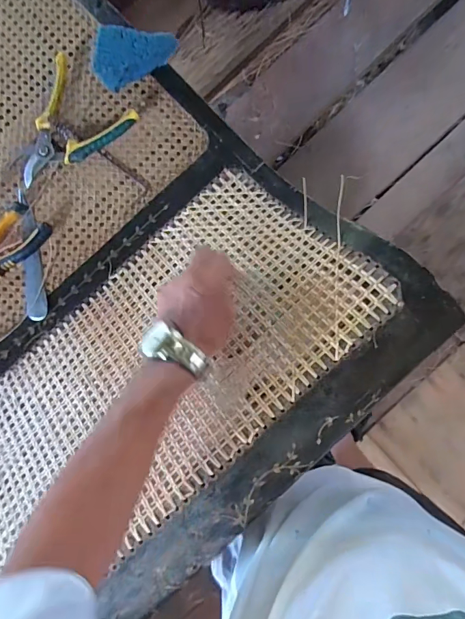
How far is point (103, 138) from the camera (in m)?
0.54
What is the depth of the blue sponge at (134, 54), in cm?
53.5
